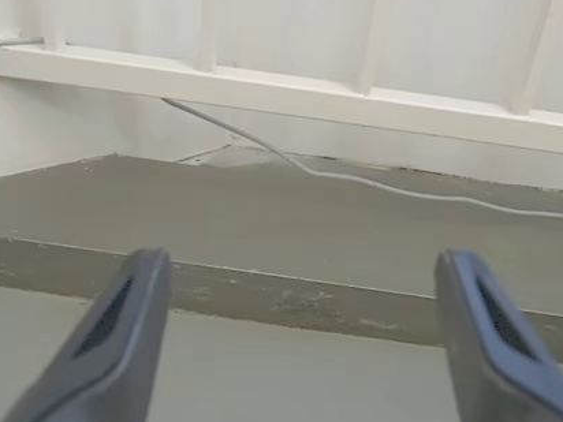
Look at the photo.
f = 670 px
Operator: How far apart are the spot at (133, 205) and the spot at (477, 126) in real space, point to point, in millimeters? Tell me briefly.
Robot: Close to 452 millimetres.
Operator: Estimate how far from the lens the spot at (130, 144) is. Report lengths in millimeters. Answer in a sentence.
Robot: That's 1017 millimetres.
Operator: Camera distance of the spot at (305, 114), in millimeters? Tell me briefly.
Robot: Somewhere near 824 millimetres.
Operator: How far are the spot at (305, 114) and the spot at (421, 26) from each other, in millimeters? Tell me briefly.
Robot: 310 millimetres or so.
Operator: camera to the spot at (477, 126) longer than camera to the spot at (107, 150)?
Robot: No.
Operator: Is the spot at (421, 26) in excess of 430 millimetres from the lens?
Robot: Yes.
